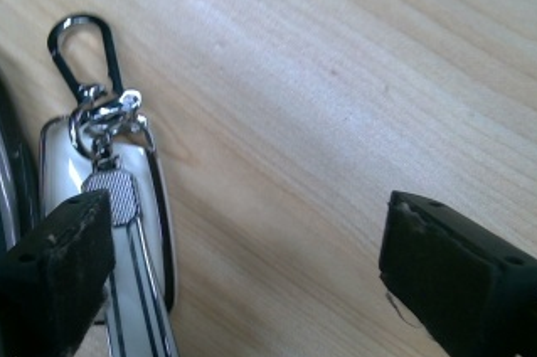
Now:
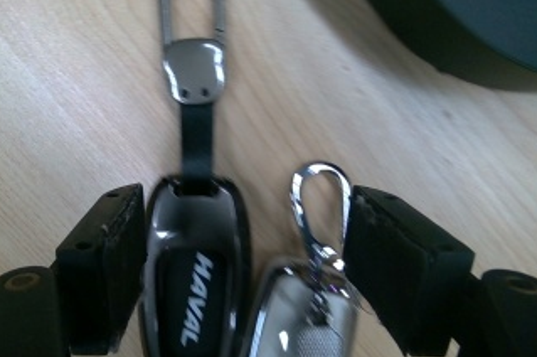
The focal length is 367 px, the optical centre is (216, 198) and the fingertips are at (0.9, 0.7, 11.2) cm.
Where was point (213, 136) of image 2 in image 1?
out of view
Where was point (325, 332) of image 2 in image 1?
[112, 175]
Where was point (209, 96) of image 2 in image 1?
out of view
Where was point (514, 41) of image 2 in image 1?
out of view
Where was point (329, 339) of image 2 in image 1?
[118, 181]
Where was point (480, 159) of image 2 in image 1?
out of view
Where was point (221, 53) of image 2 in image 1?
out of view
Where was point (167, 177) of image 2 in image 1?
out of view
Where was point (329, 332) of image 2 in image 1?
[116, 174]
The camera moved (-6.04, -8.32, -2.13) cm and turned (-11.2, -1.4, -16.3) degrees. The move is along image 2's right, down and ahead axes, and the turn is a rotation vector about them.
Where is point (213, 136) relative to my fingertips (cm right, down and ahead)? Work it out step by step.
In image 1: out of view, so can't triangulate
Depth by eye ≈ 12.1 cm
Right of the camera = (x − centre x) × depth / focal length = (213 − 216) × 12.1 / 367 = -0.1 cm
Down from the camera = (y − centre y) × depth / focal length = (136 − 198) × 12.1 / 367 = -2.0 cm
From the fingertips = (right, down, depth) − fingertips = (-0.1, -2.0, 12.1) − (0.9, 0.7, 11.2) = (-1.0, -2.7, 0.9) cm
If I closed now, would that point be between the fingertips? no
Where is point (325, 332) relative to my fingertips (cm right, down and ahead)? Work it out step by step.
In image 1: (112, 175)
Lens distortion: small
Without the rotation = (112, 175) rotated by (11.2, 1.4, 16.3) degrees = (139, 74)
Disparity in y = 74 − 332 = -258 px
Pixels from centre = 74 − 198 = -124 px
Depth = (focal length × move down − pixels from centre × move ahead) / disparity = (367 × (-8.32) − (-124) × (-2.13)) / (-258) = (-3053.44 − 264.12) / (-258) = -3317.56 / (-258) = 12.9 cm
Right of the camera = (x − centre x) × depth / focal length = (325 − 216) × 12.9 / 367 = 3.8 cm
Down from the camera = (y − centre y) × depth / focal length = (332 − 198) × 12.9 / 367 = 4.7 cm
From the fingertips = (right, down, depth) − fingertips = (3.8, 4.7, 12.9) − (0.9, 0.7, 11.2) = (2.9, 4.0, 1.7) cm
If I closed now, would that point be between the fingertips? no
